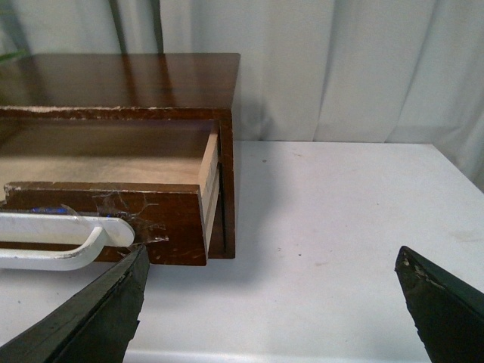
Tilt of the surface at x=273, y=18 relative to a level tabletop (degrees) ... 88
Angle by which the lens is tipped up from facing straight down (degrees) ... 55
